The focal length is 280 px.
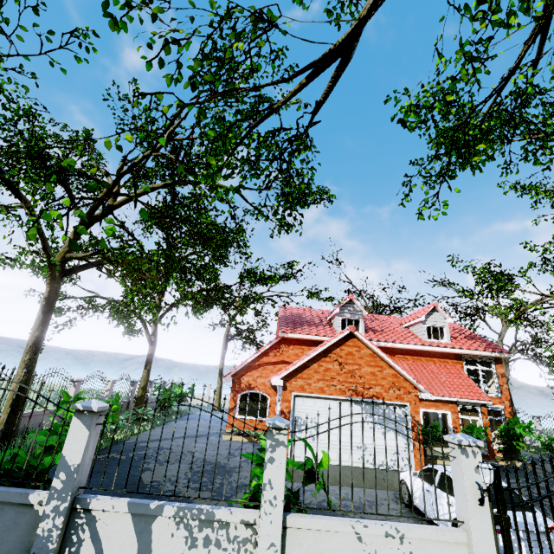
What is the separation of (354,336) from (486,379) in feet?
46.0

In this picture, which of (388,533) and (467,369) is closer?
(388,533)

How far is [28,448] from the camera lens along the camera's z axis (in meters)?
9.71

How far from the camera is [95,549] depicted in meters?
4.18

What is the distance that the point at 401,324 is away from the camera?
22438 mm

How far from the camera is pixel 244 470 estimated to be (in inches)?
417

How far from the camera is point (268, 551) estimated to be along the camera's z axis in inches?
163

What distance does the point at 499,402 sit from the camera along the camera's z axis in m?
17.9

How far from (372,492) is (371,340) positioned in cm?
1019

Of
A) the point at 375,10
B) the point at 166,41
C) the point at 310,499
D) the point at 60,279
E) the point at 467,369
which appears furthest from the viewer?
the point at 467,369

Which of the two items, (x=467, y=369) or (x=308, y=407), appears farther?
(x=467, y=369)

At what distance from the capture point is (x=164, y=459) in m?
11.1

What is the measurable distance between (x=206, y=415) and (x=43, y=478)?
21622 mm

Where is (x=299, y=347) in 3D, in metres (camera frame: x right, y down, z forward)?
(1.49, 4.75, 18.66)

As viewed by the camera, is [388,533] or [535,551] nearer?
[388,533]

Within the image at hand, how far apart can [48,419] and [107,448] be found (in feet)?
10.8

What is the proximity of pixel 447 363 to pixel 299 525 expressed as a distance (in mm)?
18179

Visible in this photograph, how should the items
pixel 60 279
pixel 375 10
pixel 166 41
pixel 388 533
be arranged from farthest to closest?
1. pixel 60 279
2. pixel 388 533
3. pixel 166 41
4. pixel 375 10

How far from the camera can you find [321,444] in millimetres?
11516

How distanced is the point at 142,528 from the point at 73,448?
1.67m

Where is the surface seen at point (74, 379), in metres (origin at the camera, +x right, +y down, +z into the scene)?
(-10.25, 5.18, 13.98)

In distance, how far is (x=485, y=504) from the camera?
14.6ft

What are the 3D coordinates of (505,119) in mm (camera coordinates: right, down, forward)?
(6864, -4710, 8305)
